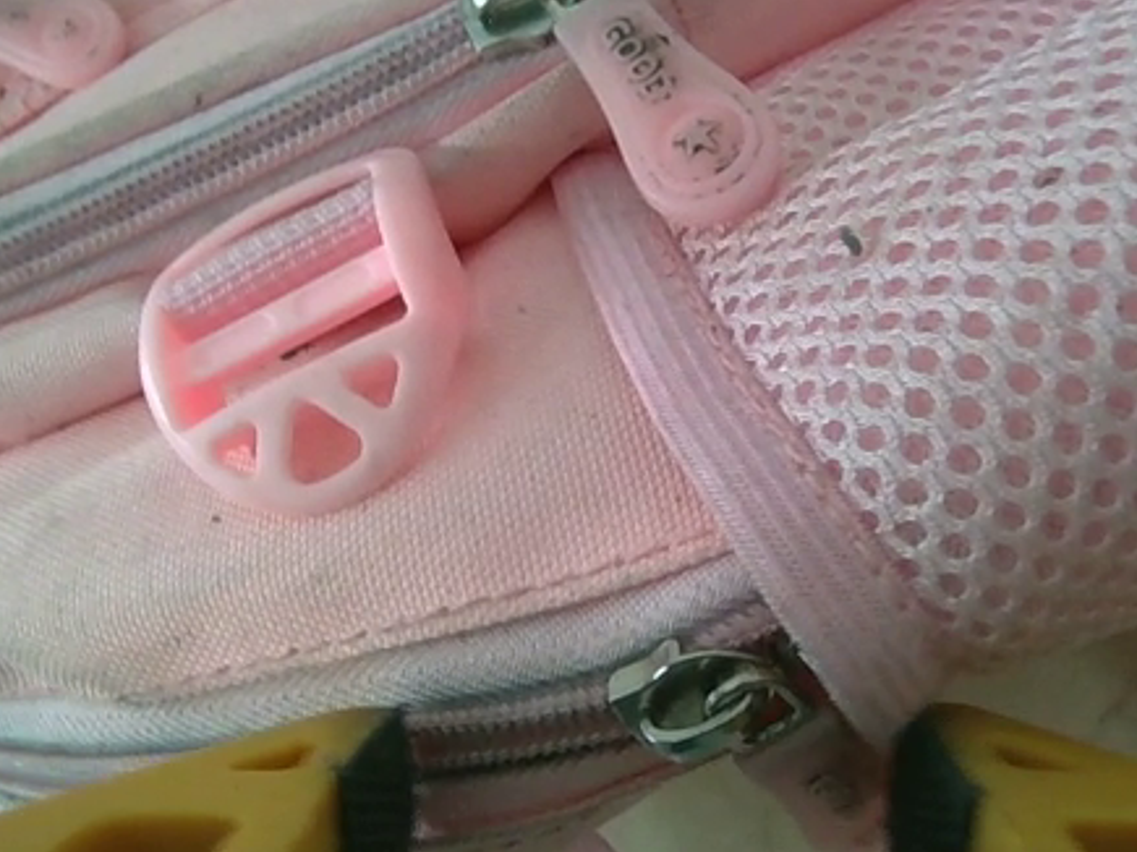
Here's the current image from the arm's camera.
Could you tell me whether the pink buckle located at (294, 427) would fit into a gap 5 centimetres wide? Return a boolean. True
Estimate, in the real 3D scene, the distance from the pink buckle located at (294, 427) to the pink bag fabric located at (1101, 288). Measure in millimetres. About 82 millimetres.
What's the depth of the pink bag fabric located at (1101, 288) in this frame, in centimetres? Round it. About 9 centimetres.
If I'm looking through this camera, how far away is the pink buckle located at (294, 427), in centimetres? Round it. About 11 centimetres.
